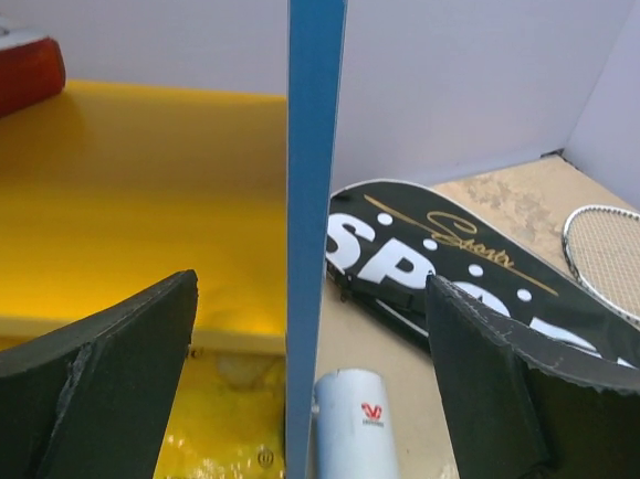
the white tube sideways distance from gripper (centimeters; positive means left) = -2.5
remaining stroke from the gripper tips to the white tube (centimeters) = 2.6
